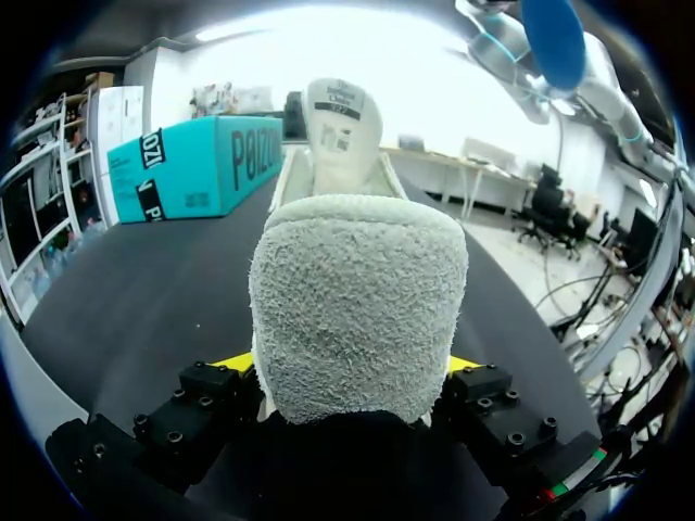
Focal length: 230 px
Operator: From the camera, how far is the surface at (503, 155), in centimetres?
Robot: 271.9
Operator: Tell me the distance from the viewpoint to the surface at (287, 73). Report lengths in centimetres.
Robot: 207.0
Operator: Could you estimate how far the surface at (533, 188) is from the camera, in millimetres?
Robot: 2482
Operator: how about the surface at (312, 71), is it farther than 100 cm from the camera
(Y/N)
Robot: Y.
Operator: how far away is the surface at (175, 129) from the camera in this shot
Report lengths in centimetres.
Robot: 21.8
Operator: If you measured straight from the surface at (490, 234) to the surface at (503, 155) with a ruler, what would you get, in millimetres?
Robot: 1603
